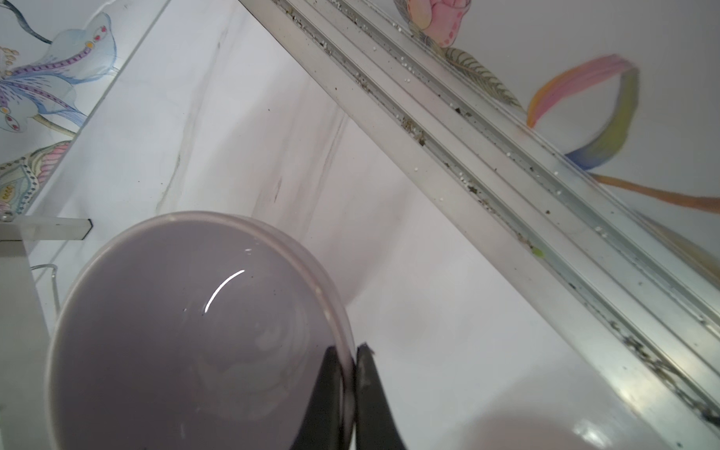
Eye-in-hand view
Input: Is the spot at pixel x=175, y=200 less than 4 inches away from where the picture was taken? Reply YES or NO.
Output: NO
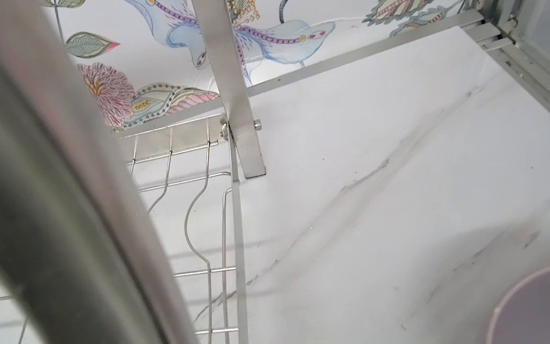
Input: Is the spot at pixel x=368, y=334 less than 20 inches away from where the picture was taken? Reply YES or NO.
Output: YES
